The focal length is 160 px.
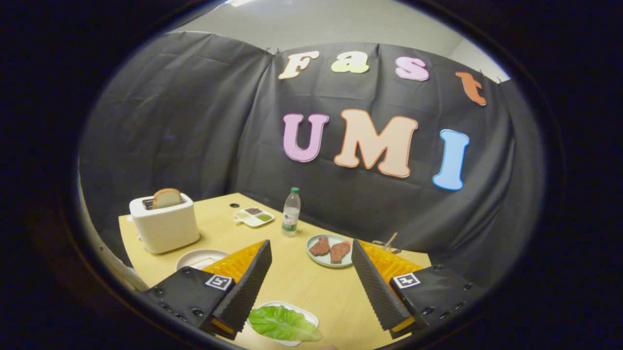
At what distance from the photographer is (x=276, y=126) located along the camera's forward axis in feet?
2.936

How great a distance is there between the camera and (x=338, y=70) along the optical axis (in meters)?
0.691

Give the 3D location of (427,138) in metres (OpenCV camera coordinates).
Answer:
(0.496, -0.218, 0.560)

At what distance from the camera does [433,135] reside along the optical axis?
0.543m

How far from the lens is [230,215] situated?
0.661 meters

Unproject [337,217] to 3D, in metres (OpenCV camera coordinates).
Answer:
(0.108, 0.207, 0.785)

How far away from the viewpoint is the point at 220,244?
0.441 metres

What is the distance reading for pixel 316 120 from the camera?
2.540 feet

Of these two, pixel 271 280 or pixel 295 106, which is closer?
pixel 271 280

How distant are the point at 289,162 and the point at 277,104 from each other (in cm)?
45.3

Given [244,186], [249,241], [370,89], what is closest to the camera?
[249,241]

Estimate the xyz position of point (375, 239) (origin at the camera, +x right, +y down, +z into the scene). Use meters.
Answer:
(0.296, 0.335, 0.708)

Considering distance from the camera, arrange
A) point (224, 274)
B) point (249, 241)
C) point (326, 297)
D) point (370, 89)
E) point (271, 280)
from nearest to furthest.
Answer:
point (224, 274) → point (326, 297) → point (271, 280) → point (249, 241) → point (370, 89)

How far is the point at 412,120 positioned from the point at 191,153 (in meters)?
1.202

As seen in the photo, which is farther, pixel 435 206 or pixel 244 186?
pixel 244 186

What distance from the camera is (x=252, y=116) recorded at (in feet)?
3.191

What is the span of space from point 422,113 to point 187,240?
108.4 centimetres

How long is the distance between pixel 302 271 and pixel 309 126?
754 millimetres

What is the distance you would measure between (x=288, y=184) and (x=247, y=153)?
40.6 cm

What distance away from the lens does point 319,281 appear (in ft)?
1.254

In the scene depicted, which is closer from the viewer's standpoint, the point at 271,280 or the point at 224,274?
the point at 224,274

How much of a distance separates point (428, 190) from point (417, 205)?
0.303ft

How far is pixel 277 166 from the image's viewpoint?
3.012 ft
